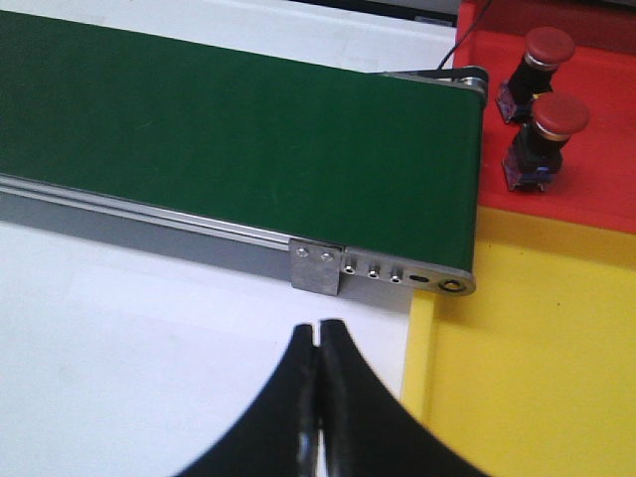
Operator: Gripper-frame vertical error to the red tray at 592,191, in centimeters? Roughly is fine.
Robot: down 4 cm
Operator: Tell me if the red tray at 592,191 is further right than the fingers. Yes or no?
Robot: yes
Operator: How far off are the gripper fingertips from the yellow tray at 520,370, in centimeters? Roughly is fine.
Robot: 26 cm
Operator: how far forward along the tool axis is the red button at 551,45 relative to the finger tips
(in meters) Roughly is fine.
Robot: 0.31 m
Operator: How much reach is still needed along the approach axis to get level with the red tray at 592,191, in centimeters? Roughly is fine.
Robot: 29 cm
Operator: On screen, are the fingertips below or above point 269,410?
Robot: above
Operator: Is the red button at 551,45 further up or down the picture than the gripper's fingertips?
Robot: up
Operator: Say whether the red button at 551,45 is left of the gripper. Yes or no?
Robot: no
